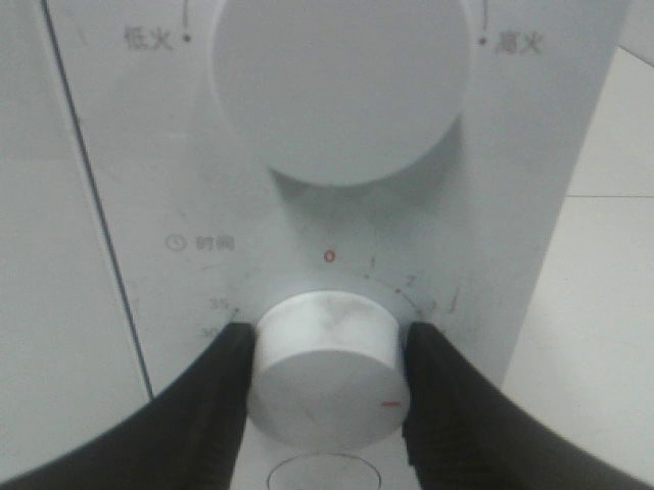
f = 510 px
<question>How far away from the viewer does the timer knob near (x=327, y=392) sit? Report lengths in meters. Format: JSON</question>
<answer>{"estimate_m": 0.108}</answer>
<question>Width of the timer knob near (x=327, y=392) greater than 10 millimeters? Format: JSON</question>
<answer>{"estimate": true}</answer>
